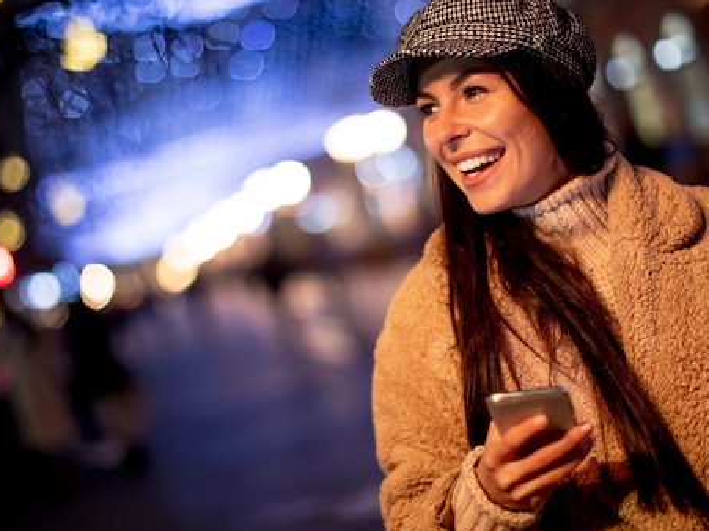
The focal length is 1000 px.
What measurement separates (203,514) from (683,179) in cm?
1150

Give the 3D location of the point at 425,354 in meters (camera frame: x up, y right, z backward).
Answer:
(-0.21, 0.17, -2.42)

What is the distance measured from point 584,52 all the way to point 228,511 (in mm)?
6721

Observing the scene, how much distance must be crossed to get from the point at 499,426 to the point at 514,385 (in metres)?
0.42

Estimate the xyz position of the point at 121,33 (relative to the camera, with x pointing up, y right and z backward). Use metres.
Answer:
(1.86, -1.87, -7.97)

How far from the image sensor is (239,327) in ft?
91.1

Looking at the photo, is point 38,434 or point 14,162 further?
point 14,162

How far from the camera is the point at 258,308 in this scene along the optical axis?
109 feet

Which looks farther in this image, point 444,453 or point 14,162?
point 14,162

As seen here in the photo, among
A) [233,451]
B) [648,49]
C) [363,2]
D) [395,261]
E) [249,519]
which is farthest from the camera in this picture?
[395,261]

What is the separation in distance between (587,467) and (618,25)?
2801cm

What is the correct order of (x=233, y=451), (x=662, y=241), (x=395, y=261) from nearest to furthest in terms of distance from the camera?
1. (x=662, y=241)
2. (x=233, y=451)
3. (x=395, y=261)

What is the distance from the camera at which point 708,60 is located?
2492 cm

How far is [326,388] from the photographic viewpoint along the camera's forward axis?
41.7ft

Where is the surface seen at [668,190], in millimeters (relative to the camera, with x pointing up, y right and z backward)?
(181, 761, -2415)

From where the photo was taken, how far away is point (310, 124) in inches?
1223

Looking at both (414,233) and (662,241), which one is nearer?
(662,241)

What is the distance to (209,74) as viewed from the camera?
12.2m

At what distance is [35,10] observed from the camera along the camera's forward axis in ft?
21.5

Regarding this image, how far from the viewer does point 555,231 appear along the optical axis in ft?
8.03

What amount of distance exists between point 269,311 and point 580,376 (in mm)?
27438

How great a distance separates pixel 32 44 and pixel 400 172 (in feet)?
133

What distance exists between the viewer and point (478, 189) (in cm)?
234
